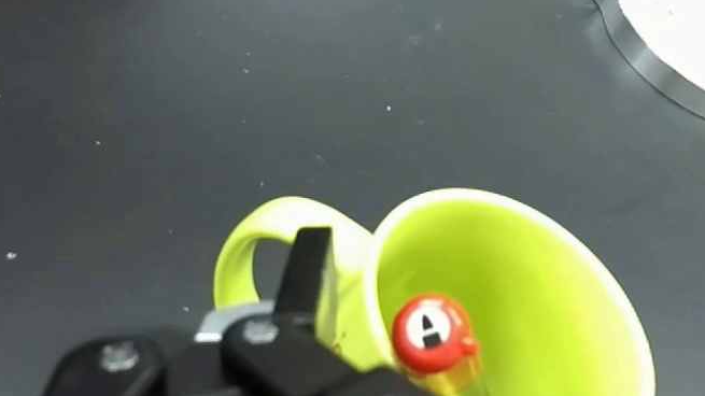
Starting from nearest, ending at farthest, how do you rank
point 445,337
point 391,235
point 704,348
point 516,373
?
1. point 445,337
2. point 391,235
3. point 516,373
4. point 704,348

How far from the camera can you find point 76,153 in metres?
0.31

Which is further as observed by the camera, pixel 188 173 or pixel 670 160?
pixel 670 160

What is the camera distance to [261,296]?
0.982 ft

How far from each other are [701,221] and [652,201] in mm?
33

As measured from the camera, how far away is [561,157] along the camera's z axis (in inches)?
16.78

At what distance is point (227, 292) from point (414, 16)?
0.865ft

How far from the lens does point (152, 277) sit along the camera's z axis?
0.944 ft

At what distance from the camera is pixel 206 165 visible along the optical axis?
33.0 centimetres

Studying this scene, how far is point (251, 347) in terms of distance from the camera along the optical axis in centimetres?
11.3

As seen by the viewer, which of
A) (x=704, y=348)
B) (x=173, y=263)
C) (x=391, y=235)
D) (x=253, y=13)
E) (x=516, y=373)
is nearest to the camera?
(x=391, y=235)

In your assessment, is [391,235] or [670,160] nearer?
[391,235]

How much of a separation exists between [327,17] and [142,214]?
17.5 centimetres

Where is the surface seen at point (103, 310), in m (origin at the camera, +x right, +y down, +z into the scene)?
(-0.083, 0.038, 0.273)

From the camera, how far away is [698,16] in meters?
0.57

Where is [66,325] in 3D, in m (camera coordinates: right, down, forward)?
(-0.092, 0.041, 0.265)

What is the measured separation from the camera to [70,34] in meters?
0.35

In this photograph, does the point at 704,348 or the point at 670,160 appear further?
the point at 670,160

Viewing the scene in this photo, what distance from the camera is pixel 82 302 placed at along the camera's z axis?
27.2 cm

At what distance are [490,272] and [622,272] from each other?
166 millimetres

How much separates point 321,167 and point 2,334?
5.79 inches

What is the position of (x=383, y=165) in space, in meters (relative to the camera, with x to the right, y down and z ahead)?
(0.015, -0.016, 0.369)

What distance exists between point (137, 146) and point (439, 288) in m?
0.14
